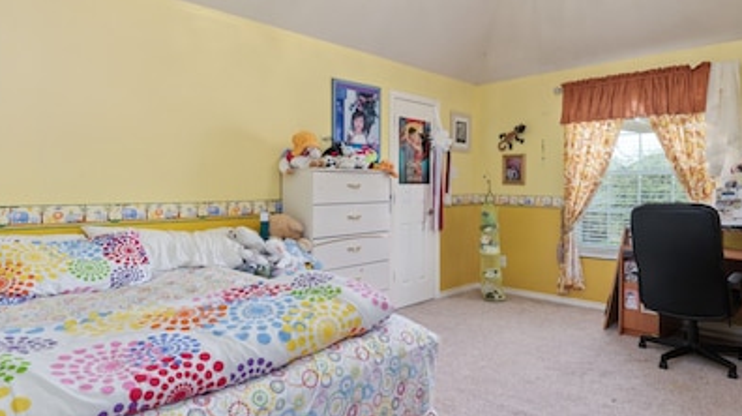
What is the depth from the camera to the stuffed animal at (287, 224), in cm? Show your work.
Edges: (269, 227), (304, 227)
Actual size across the view ≈ 25.1 cm
Size in pixels = 304 - 269 = 35 px
Focal length ≈ 470 px
Depth = focal length · actual size / size in pixels = 470 · 25.1 / 35 = 337.1 cm
